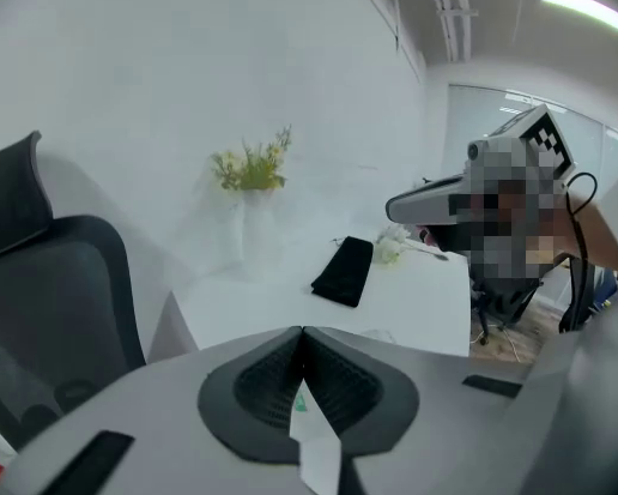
<question>How far is pixel (417, 277) from me, looking through this camera?</question>
<answer>0.515 meters</answer>
<question>Of pixel (216, 136) and pixel (141, 237), which lies nearer to the camera?</question>
<answer>Pixel (141, 237)</answer>
<question>Pixel (381, 306) or pixel (335, 272), which one's closer?</question>
<answer>Pixel (381, 306)</answer>
<question>Not the pixel distance, the real one: how far is pixel (216, 136) from pixel (450, 305)?</question>
<answer>0.731 meters</answer>
<question>Which has the larger distance to the camera, pixel (379, 76) or pixel (450, 305)?</question>
<answer>Pixel (379, 76)</answer>
<question>Between pixel (381, 306) and pixel (417, 277), what's the distance?</question>
<answer>0.198 meters</answer>
